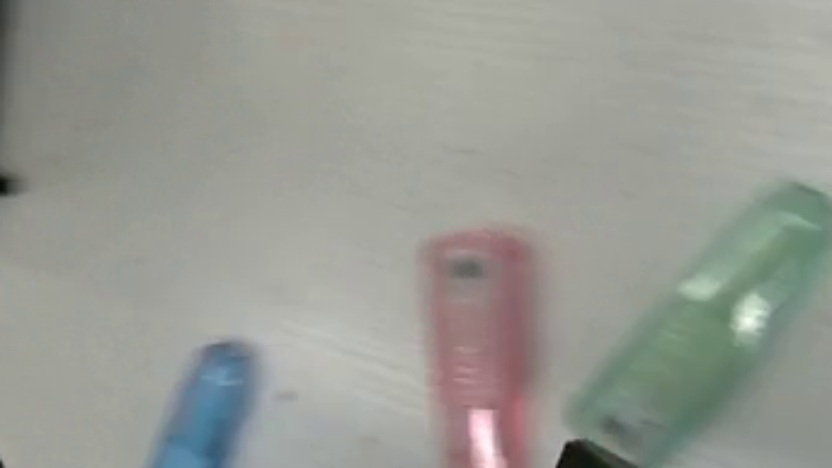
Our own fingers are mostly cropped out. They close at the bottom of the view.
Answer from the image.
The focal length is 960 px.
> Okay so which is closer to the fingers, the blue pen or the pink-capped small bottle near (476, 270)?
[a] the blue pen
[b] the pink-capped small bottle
[b] the pink-capped small bottle
